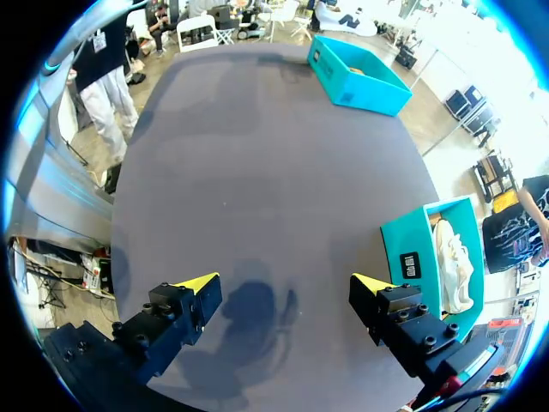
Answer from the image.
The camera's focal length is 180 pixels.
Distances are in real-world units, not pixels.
> How far off is point (x=374, y=71) from point (x=382, y=114)?
0.275 meters
> How far off is point (x=280, y=316) from point (x=407, y=209)?
0.422 meters
> How far off is point (x=313, y=56) from point (x=216, y=326)?
0.925 meters
> Which object, point (x=437, y=209) or point (x=216, y=326), has more distance to the camera?
point (x=437, y=209)
> What's the camera's distance to point (x=374, y=71)?
0.571 meters
